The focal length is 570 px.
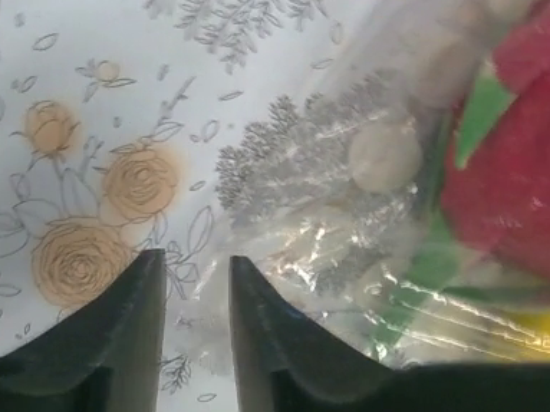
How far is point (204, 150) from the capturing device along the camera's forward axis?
214mm

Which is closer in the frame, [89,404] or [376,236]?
[89,404]

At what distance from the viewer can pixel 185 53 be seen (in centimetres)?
20.2

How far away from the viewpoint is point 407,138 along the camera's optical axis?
0.233m

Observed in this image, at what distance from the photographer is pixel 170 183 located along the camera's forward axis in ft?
0.704

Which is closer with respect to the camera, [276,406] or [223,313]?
[276,406]

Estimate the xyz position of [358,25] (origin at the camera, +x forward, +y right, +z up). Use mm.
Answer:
(215, 31, 68)

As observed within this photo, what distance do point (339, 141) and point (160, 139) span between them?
7.0 centimetres

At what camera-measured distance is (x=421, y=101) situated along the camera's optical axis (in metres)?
0.230

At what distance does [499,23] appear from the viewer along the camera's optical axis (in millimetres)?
229

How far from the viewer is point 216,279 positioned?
0.231 metres

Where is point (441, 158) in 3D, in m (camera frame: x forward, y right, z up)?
(0.240, 0.067, 0.019)

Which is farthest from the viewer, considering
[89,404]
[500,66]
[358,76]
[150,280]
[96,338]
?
[358,76]

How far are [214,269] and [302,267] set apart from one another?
0.037 m

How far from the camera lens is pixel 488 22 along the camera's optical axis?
227mm

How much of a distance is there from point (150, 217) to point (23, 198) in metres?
0.048

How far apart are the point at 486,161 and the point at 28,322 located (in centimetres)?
17.8

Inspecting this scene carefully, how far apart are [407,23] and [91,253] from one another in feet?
0.492

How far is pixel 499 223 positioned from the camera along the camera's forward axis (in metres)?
0.189

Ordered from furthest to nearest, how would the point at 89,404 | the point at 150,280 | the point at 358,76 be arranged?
1. the point at 358,76
2. the point at 150,280
3. the point at 89,404

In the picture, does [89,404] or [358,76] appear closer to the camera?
[89,404]

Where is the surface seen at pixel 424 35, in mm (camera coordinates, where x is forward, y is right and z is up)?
(222, 56, 65)

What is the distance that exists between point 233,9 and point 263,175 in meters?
0.064
